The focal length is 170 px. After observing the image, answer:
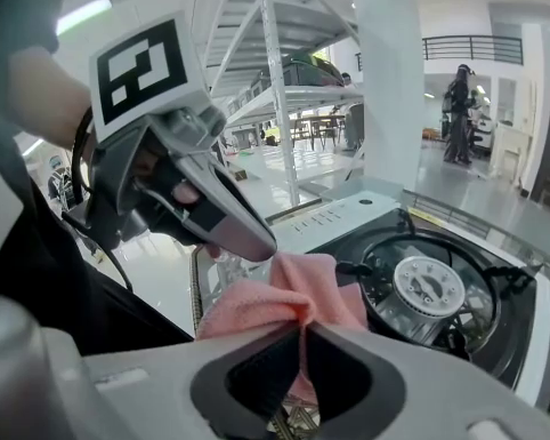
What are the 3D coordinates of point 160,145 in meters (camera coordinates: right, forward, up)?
(-0.063, 0.084, 0.040)

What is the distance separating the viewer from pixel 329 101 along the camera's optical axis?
1.04m

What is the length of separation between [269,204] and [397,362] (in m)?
1.87

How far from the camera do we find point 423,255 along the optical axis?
13.6 centimetres

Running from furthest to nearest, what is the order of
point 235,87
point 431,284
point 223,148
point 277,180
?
1. point 223,148
2. point 235,87
3. point 277,180
4. point 431,284

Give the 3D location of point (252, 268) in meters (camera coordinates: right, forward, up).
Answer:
(-0.025, 0.181, -0.051)

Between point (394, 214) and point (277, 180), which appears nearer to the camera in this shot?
point (394, 214)

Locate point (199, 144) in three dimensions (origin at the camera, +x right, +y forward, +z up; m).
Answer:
(-0.057, 0.121, 0.055)

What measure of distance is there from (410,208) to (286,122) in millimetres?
599

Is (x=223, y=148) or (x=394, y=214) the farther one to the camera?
(x=223, y=148)

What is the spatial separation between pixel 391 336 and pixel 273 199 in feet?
6.35

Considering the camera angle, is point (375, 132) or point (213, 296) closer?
point (213, 296)

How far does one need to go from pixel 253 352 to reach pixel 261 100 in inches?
35.44

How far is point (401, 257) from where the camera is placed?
0.471ft

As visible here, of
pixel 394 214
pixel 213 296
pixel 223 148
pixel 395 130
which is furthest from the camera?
pixel 223 148

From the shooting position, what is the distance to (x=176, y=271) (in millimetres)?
1517

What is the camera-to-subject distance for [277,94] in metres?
0.60

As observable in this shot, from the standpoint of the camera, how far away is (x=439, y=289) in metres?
0.10

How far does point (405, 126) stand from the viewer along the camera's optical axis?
0.63m

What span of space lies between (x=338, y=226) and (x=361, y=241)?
0.131 ft

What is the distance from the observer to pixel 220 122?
137 mm

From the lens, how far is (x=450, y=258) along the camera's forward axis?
0.12 metres

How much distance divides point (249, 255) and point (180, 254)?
1.90 meters
